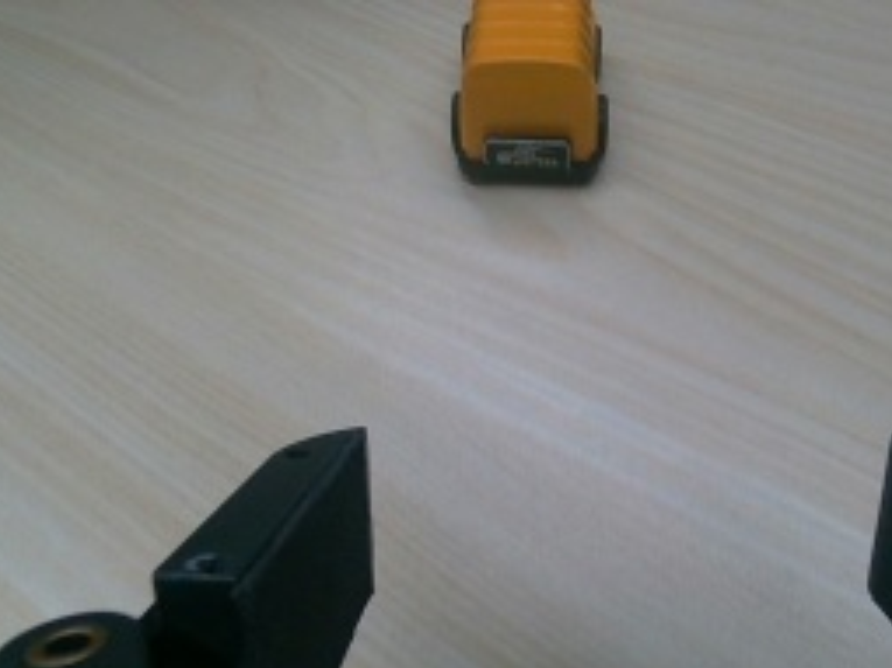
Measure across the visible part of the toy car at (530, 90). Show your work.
Real span ≈ 3.5 cm
Endpoints: (456, 90), (599, 90)
Apparent span = 599 - 456 = 143 px
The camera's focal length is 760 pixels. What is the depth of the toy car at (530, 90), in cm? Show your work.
Depth = focal length × real span / apparent span = 760 × 3.5 / 143 = 18.6 cm
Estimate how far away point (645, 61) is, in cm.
23.3
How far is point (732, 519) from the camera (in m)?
0.151
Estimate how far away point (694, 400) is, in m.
0.166
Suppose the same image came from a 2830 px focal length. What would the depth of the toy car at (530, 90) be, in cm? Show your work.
Depth = focal length × real span / apparent span = 2830 × 3.5 / 143 = 69.3 cm
